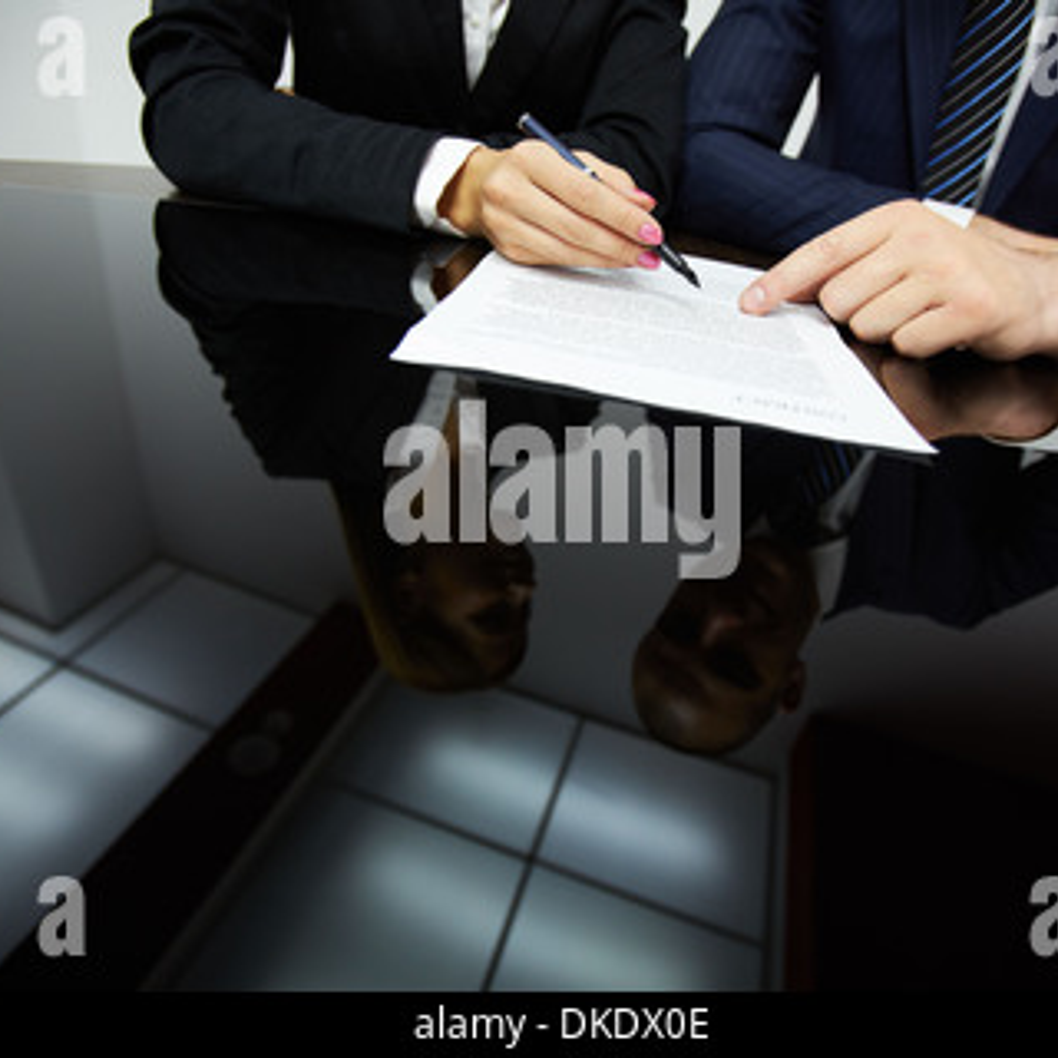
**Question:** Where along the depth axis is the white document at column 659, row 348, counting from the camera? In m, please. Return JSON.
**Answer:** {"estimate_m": 0.308}

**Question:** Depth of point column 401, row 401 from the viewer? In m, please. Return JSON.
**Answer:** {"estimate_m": 0.318}

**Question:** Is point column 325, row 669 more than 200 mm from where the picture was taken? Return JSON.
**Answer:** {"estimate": true}

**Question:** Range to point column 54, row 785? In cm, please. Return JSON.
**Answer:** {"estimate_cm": 26.9}

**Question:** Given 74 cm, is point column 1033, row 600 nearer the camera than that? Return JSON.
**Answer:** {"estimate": true}

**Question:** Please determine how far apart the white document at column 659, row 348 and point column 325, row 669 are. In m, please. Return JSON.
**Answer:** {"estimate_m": 0.203}

